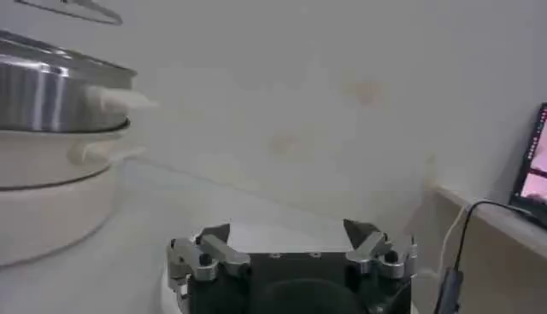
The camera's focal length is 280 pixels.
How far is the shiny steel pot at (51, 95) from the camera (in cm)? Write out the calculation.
Real size ≈ 7.9 cm
Edge pixels: (64, 132), (68, 49)
Size in the image = √((68 - 64)² + (132 - 49)²) = 83 px
Distance = focal length · real size / size in the image = 280 · 7.9 / 83 = 26.7 cm
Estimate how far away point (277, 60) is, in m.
0.618
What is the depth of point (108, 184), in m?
0.373
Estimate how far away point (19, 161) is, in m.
0.251
